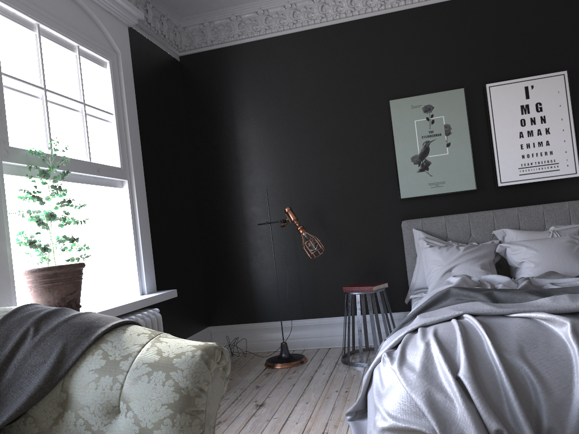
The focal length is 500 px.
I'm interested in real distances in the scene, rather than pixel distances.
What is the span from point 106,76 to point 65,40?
1.67 ft

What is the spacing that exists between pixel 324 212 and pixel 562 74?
273 cm

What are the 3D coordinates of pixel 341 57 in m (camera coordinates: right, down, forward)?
(0.57, -1.86, 5.48)

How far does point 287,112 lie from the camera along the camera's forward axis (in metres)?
5.62

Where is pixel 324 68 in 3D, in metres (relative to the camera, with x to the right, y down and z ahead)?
(0.38, -1.75, 5.53)

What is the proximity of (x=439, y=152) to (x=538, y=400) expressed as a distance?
10.6ft

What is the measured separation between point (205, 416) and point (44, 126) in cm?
260

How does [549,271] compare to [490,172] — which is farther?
[490,172]

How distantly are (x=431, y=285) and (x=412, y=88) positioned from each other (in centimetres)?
215

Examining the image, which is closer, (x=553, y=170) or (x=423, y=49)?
(x=553, y=170)

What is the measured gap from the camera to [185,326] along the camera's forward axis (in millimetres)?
5264

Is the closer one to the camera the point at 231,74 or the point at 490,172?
the point at 490,172

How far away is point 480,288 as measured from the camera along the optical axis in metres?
3.30

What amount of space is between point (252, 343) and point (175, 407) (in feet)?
14.0

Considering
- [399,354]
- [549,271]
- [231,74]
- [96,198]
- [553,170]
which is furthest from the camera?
[231,74]

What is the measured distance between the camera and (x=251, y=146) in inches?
225

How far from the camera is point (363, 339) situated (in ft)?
17.8

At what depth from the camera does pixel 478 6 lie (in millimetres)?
5161

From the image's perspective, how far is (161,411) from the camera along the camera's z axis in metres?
1.51

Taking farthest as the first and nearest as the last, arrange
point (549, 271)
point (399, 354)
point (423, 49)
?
point (423, 49) > point (549, 271) > point (399, 354)

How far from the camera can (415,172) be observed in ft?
17.3

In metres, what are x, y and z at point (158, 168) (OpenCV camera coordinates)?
(-1.33, -0.60, 5.07)

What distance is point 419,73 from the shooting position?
5.30 meters
